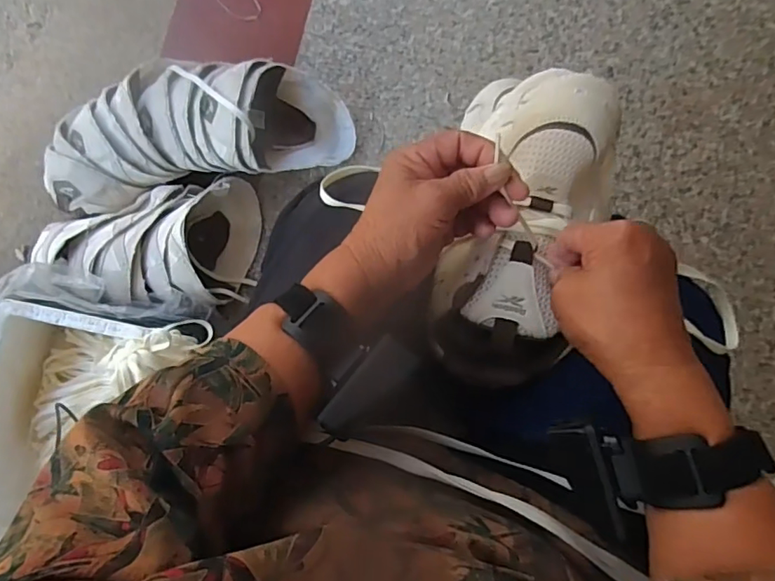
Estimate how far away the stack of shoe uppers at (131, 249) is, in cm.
78.8
